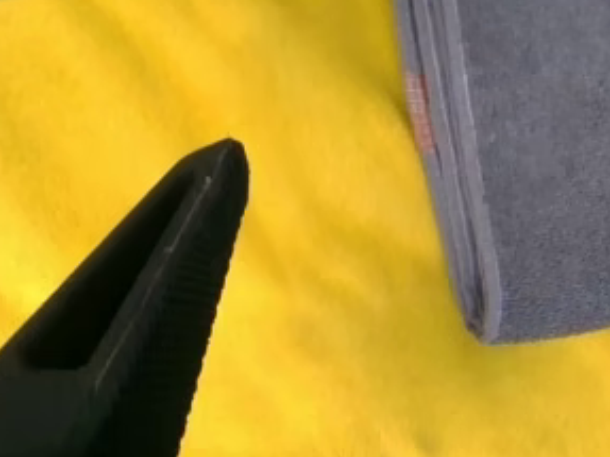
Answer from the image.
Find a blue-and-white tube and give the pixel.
I can't spot any blue-and-white tube.

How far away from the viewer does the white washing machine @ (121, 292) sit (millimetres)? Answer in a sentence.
I don't see the white washing machine anywhere in the frame.

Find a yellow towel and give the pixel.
(300, 343)

